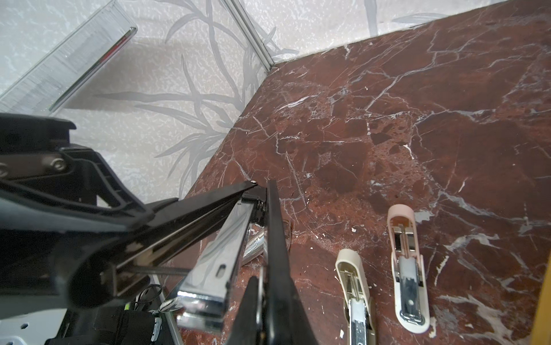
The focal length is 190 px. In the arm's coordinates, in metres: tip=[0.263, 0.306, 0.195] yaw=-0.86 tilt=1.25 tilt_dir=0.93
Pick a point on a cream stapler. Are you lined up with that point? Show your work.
Cream stapler: at (354, 287)
Going straight down, the gripper lands at: (266, 285)
Gap right in the image ≈ 0.010 m
Gap up in the image ≈ 0.023 m
Image right, in the arm's axes = (cos(yaw), sin(yaw)) = (cos(-0.86), sin(-0.86)) = (0.652, -0.758)
Image up, in the arm's axes = (-sin(yaw), cos(yaw)) = (0.758, 0.652)
Move = gap right · image right + gap up · image up = 0.010 · (0.652, -0.758) + 0.023 · (0.758, 0.652) = (0.024, 0.007) m
New position = tip + move = (0.263, 0.306) + (0.024, 0.007) = (0.287, 0.313) m
Length of the move = √(0.024² + 0.007²) = 0.025 m
Lined up (within 0.02 m)? 0.025 ≥ 0.02, so no
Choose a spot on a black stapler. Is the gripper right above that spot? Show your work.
Black stapler: at (194, 209)
Going straight down, the gripper lands at: (266, 285)
Gap right in the image ≈ -0.038 m
Gap up in the image ≈ 0.040 m
Image right, in the arm's axes = (cos(yaw), sin(yaw)) = (cos(-0.86), sin(-0.86)) = (0.652, -0.758)
Image up, in the arm's axes = (-sin(yaw), cos(yaw)) = (0.758, 0.652)
Move = gap right · image right + gap up · image up = -0.038 · (0.652, -0.758) + 0.040 · (0.758, 0.652) = (0.006, 0.055) m
New position = tip + move = (0.263, 0.306) + (0.006, 0.055) = (0.269, 0.361) m
Length of the move = √(0.006² + 0.055²) = 0.055 m
Lined up (within 0.02 m)? 0.055 ≥ 0.02, so no
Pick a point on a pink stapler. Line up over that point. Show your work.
Pink stapler: at (407, 259)
Going straight down, the gripper lands at: (266, 285)
Gap right in the image ≈ 0.065 m
Gap up in the image ≈ 0.043 m
Image right, in the arm's axes = (cos(yaw), sin(yaw)) = (cos(-0.86), sin(-0.86)) = (0.652, -0.758)
Image up, in the arm's axes = (-sin(yaw), cos(yaw)) = (0.758, 0.652)
Move = gap right · image right + gap up · image up = 0.065 · (0.652, -0.758) + 0.043 · (0.758, 0.652) = (0.075, -0.021) m
New position = tip + move = (0.263, 0.306) + (0.075, -0.021) = (0.338, 0.285) m
Length of the move = √(0.075² + (-0.021)²) = 0.078 m
Lined up to begin with (within 0.02 m)? 0.078 ≥ 0.02, so no
